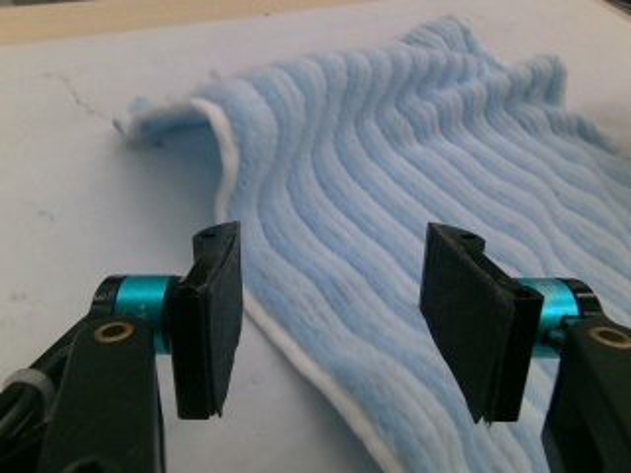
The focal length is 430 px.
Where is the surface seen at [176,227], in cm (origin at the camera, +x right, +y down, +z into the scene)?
(-5.5, -0.3, 16.6)

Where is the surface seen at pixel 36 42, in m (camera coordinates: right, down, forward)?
(-0.146, -0.102, 0.215)

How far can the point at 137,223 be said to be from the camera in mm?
162

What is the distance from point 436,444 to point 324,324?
0.174 feet

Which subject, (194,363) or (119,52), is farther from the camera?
(119,52)

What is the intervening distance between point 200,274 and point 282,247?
3.80 inches

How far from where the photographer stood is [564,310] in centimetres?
7.8

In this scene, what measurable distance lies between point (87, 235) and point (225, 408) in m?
0.082

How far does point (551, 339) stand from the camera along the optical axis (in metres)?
0.077

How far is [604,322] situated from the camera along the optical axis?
71mm

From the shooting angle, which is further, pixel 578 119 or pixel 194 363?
pixel 578 119

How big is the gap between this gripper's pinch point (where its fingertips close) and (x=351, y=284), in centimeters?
5.8

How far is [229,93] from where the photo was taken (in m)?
0.169

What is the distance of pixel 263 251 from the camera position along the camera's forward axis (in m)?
0.169

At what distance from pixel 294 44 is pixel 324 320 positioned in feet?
0.638

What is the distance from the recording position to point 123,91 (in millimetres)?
207

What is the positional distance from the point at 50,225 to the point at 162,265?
0.044 meters

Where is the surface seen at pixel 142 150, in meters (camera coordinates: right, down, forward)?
(-0.077, -0.038, 0.186)

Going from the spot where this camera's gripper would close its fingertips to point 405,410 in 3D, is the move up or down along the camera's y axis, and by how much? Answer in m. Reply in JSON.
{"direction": "down", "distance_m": 0.051}

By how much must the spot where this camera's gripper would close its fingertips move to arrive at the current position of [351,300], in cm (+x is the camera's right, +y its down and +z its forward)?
(1.0, 1.7, 5.2)

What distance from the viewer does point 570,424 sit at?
0.226 ft

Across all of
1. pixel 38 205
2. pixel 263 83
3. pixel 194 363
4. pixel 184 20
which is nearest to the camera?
pixel 194 363

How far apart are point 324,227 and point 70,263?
9.9 cm

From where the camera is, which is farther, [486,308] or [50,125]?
[50,125]

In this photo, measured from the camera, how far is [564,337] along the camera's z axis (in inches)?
2.76

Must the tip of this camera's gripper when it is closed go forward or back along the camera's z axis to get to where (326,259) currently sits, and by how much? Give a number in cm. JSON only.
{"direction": "forward", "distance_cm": 6.1}

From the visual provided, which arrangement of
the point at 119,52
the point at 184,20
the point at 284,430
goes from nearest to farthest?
the point at 284,430 < the point at 119,52 < the point at 184,20
